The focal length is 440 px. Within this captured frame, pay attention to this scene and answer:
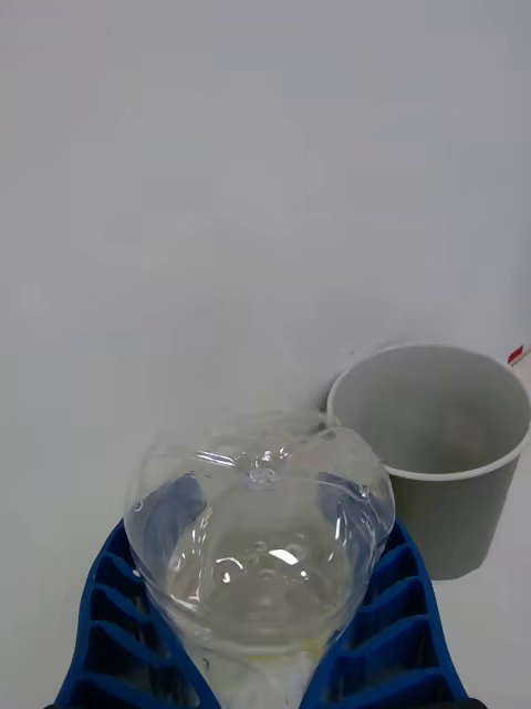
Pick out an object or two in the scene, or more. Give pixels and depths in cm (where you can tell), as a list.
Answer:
- gray bin (436, 444): 57.8 cm
- bottle (259, 542)

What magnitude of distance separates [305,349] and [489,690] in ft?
1.276

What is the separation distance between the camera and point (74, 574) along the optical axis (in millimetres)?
413

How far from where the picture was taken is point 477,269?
2.011 feet

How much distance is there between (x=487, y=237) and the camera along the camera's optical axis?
0.599 metres

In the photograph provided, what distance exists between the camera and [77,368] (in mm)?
345

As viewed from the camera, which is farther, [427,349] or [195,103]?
[427,349]

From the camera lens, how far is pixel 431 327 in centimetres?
59.4

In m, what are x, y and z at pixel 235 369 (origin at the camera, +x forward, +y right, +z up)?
(0.434, -0.029, -0.013)

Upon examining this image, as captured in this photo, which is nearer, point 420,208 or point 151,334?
point 151,334

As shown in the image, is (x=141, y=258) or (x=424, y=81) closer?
(x=141, y=258)

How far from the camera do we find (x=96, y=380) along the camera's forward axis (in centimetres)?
35.7

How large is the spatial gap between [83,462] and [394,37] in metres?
0.491

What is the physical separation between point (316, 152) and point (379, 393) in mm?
295

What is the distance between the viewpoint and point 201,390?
42.0cm

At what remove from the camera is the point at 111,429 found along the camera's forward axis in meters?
0.379

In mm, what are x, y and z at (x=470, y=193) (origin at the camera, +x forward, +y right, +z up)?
(547, 262, 207)

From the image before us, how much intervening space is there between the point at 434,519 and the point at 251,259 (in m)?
0.316
